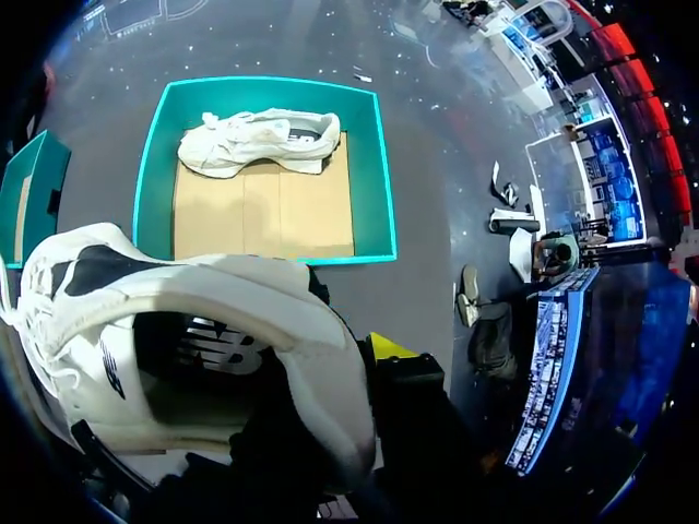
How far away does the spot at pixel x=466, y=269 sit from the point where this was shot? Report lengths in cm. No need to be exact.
Roughly 163 cm from the viewpoint.
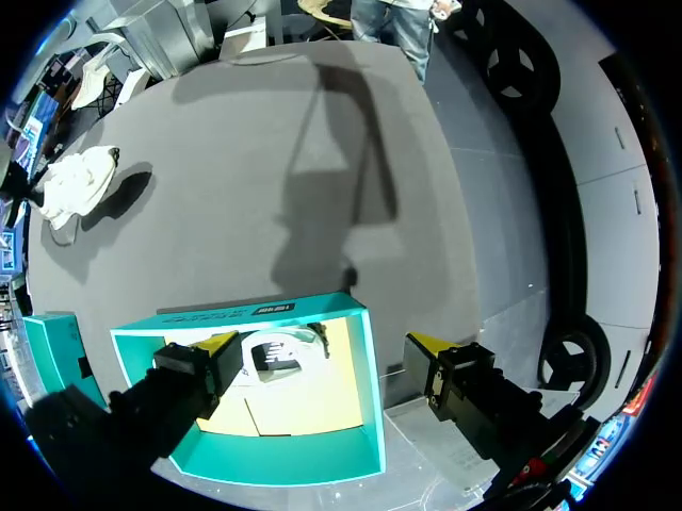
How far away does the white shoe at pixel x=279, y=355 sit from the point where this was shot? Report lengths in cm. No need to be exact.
Roughly 31 cm from the viewpoint.
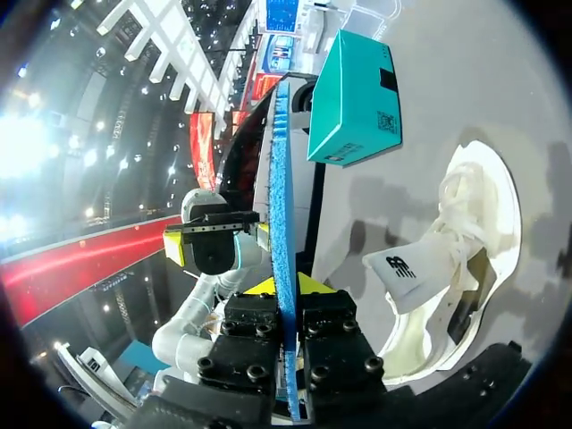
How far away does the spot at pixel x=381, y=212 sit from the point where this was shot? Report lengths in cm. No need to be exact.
Roughly 40 cm from the viewpoint.
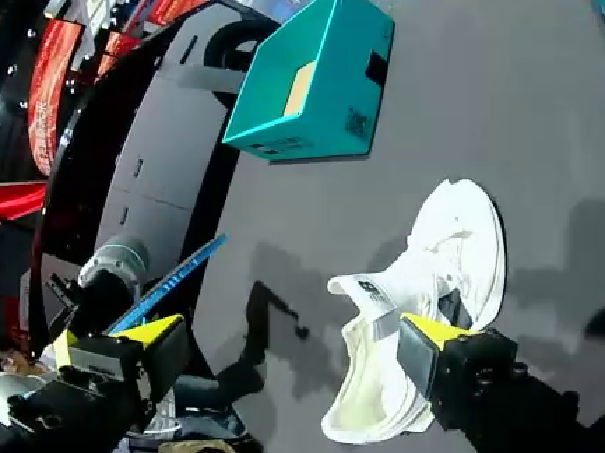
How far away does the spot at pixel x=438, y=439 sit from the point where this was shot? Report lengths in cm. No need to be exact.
Roughly 24 cm from the viewpoint.
